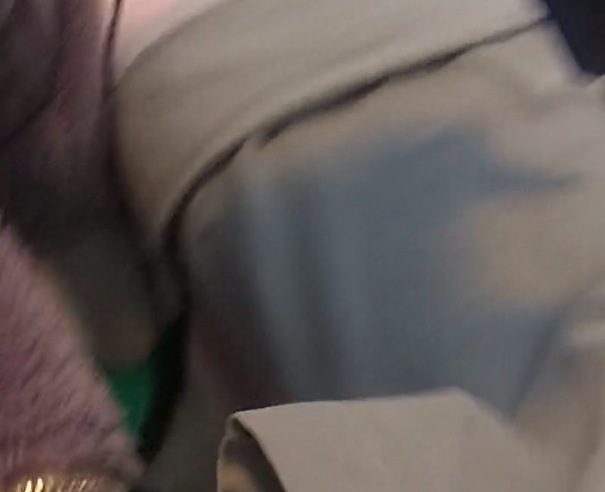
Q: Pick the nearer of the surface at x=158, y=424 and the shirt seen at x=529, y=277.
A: shirt seen at x=529, y=277
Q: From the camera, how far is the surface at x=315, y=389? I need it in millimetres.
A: 238
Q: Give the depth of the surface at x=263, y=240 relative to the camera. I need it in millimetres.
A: 270
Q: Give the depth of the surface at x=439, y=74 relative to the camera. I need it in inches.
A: 11.9
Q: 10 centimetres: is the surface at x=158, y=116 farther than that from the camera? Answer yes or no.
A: Yes
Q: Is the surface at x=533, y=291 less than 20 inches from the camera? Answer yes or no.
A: Yes
